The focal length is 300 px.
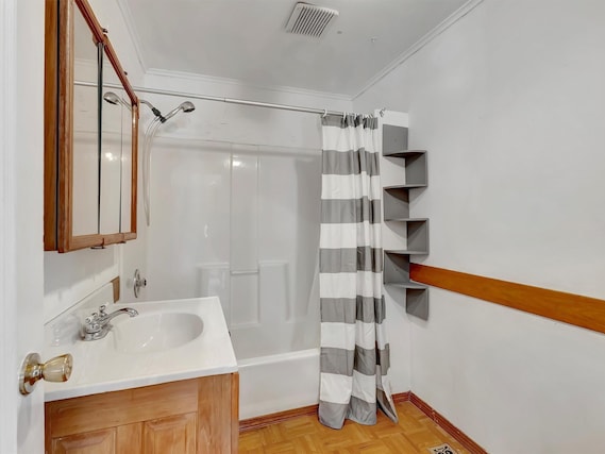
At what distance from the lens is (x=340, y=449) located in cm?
165

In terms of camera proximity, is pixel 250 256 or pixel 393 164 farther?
pixel 250 256

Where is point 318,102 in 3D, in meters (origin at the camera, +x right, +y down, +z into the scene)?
(0.16, -1.21, 2.91)

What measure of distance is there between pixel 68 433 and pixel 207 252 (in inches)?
72.5

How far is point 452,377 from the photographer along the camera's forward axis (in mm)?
1779

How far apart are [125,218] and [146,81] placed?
4.97 feet

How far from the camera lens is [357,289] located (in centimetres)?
197

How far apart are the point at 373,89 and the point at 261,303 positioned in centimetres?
216

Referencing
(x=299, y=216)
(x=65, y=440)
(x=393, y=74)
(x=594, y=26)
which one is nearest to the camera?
(x=65, y=440)

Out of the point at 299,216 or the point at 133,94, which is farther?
the point at 299,216

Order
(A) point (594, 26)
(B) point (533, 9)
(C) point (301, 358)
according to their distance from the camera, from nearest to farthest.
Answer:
1. (A) point (594, 26)
2. (B) point (533, 9)
3. (C) point (301, 358)

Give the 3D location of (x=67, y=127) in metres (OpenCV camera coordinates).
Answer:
(-0.64, -0.27, 0.83)

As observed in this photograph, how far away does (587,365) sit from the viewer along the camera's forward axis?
45.5 inches

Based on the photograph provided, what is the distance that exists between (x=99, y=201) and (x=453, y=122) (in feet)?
6.13

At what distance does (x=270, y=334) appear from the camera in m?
2.73

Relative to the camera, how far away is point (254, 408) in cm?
183

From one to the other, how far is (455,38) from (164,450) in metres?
2.38

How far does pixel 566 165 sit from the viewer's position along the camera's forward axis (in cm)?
123

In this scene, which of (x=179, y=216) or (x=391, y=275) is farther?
(x=179, y=216)

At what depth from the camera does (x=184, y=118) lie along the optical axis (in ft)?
8.16

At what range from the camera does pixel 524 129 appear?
1.39m

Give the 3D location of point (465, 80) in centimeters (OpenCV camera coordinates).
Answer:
(94, -85, 171)

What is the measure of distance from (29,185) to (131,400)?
2.02 ft
